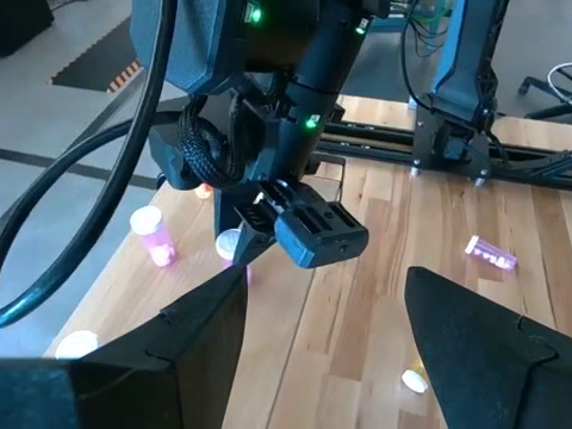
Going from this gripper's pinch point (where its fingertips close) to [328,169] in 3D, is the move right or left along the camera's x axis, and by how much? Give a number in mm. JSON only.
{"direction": "right", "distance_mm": 35}

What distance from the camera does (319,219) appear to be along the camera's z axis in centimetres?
23.2

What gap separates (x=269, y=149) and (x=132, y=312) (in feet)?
0.688

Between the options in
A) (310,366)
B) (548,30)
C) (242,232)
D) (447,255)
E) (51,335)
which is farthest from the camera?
(548,30)

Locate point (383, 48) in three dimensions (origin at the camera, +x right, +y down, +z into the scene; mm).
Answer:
(585, -1001, 2304)

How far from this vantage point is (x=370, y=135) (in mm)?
691

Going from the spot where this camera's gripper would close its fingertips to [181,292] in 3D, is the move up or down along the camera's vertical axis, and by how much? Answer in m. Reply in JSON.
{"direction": "down", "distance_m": 0.051}

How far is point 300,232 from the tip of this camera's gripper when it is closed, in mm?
113

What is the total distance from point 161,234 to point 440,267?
372mm

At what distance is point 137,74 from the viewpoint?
250.2cm

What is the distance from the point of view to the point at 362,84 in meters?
2.072

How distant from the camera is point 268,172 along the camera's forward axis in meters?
0.244

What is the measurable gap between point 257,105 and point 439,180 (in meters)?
0.489

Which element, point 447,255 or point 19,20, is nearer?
point 447,255

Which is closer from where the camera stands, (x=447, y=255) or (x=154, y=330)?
(x=154, y=330)

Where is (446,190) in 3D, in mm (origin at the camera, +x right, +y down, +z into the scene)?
(259, -39, 614)

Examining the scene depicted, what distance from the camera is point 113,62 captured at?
2605 millimetres

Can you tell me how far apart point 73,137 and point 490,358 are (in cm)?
240.3

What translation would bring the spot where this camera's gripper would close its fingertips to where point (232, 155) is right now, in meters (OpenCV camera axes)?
(-0.042, -0.051, 0.095)

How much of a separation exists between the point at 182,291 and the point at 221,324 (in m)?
0.289

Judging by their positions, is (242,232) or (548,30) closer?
(242,232)

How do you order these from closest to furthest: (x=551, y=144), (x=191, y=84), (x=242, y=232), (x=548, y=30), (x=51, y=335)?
(x=191, y=84) → (x=242, y=232) → (x=551, y=144) → (x=51, y=335) → (x=548, y=30)

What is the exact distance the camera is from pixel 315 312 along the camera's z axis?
0.491m

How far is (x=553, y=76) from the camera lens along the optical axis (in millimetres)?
2159

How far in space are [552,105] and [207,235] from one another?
2.290 m

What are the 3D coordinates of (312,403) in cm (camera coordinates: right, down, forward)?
(3.0, 20.9, 42.2)

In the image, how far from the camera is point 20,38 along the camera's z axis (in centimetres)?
277.9
